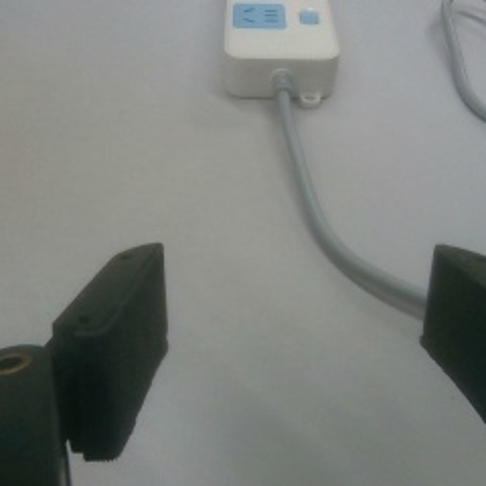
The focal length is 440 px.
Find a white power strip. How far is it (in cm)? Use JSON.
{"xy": [280, 33], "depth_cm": 27.5}
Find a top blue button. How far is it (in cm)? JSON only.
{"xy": [306, 21], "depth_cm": 28.6}
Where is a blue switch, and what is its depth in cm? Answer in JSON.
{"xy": [246, 21], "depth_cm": 28.3}
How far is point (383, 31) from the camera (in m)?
0.34
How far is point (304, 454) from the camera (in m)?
0.16
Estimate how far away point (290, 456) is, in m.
0.16
